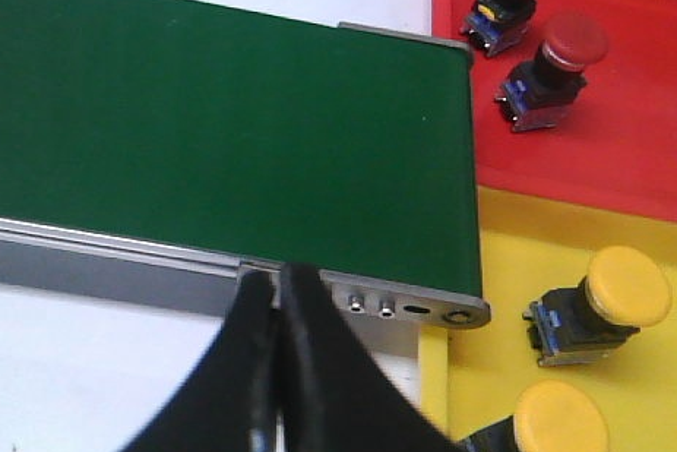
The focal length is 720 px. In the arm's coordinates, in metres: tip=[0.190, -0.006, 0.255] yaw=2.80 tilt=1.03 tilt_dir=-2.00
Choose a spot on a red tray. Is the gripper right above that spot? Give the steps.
Red tray: at (652, 141)
Going straight down, the gripper lands: below the image
Gap right in the image: about 0.274 m
Gap up in the image: about 0.241 m
Image right, in the arm's axes = (cos(yaw), sin(yaw)) = (cos(2.80), sin(2.80)) = (-0.942, 0.335)
Image up, in the arm's axes = (-sin(yaw), cos(yaw)) = (-0.335, -0.942)
Move = gap right * image right + gap up * image up = 0.274 * (-0.942, 0.335) + 0.241 * (-0.335, -0.942) = (-0.339, -0.135) m
New position = tip + move = (0.190, -0.006) + (-0.339, -0.135) = (-0.149, -0.141) m
Length of the move = sqrt((-0.339)^2 + (-0.135)^2) = 0.365 m
Lined up (within 0.02 m)? 0.365 >= 0.02, so no
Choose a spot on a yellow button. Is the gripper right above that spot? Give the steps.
Yellow button: at (562, 433)
Going straight down, the gripper lands: below the image
Gap right in the image: about 0.125 m
Gap up in the image: about 0.033 m
Image right, in the arm's axes = (cos(yaw), sin(yaw)) = (cos(2.80), sin(2.80)) = (-0.942, 0.335)
Image up, in the arm's axes = (-sin(yaw), cos(yaw)) = (-0.335, -0.942)
Move = gap right * image right + gap up * image up = 0.125 * (-0.942, 0.335) + 0.033 * (-0.335, -0.942) = (-0.129, 0.011) m
New position = tip + move = (0.190, -0.006) + (-0.129, 0.011) = (0.061, 0.005) m
Length of the move = sqrt((-0.129)^2 + 0.011^2) = 0.129 m
Lined up (within 0.02 m)? 0.129 >= 0.02, so no
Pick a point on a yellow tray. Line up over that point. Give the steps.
Yellow tray: at (671, 389)
Going straight down, the gripper lands: below the image
Gap right in the image: about 0.230 m
Gap up in the image: about 0.079 m
Image right, in the arm's axes = (cos(yaw), sin(yaw)) = (cos(2.80), sin(2.80)) = (-0.942, 0.335)
Image up, in the arm's axes = (-sin(yaw), cos(yaw)) = (-0.335, -0.942)
Move = gap right * image right + gap up * image up = 0.230 * (-0.942, 0.335) + 0.079 * (-0.335, -0.942) = (-0.243, 0.003) m
New position = tip + move = (0.190, -0.006) + (-0.243, 0.003) = (-0.053, -0.003) m
Length of the move = sqrt((-0.243)^2 + 0.003^2) = 0.243 m
Already lined up (within 0.02 m)? 0.243 >= 0.02, so no
